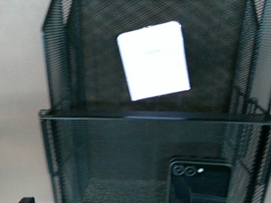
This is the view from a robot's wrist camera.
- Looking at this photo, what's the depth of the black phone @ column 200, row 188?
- 283 mm.
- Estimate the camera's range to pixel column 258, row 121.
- 242 mm.
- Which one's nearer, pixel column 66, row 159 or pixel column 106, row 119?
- Pixel column 106, row 119.
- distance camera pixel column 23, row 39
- 372 mm.
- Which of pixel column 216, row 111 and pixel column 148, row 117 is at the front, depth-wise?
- Pixel column 148, row 117.
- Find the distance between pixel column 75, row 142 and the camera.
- 351 mm.
